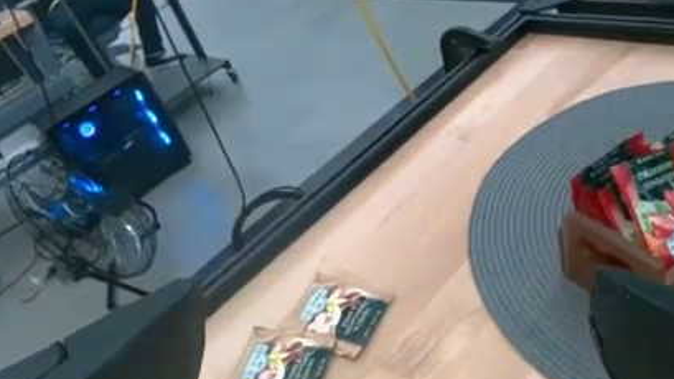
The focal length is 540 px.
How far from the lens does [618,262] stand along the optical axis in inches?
12.90

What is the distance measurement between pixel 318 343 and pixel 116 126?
209.9 cm

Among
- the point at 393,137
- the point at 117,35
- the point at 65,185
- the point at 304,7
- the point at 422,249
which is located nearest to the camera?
the point at 422,249

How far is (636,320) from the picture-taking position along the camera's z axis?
0.287ft

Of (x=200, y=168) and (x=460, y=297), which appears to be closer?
(x=460, y=297)

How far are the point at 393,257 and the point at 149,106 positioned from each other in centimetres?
211.0

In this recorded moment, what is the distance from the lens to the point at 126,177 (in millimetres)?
2320

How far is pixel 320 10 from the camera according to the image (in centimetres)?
350.0

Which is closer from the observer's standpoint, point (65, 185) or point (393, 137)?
point (393, 137)

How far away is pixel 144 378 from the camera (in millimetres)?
79

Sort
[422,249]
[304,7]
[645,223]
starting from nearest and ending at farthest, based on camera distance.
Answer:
[645,223], [422,249], [304,7]

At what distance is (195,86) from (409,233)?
2.620 metres

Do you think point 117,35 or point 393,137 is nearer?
point 393,137

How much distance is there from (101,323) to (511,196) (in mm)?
427

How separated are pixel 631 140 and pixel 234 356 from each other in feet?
1.089

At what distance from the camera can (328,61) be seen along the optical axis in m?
2.838

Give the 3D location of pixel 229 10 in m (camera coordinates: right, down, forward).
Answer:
(-0.825, -1.382, 4.134)

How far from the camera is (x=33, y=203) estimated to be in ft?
5.405

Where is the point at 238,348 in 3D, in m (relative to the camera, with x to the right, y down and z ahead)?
(-0.080, 0.129, 0.433)

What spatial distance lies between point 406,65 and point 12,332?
78.21 inches

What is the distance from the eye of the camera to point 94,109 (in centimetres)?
219.4

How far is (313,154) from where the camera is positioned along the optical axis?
86.51 inches

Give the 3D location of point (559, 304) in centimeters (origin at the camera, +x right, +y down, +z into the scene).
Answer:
(15.5, 8.0, 36.9)
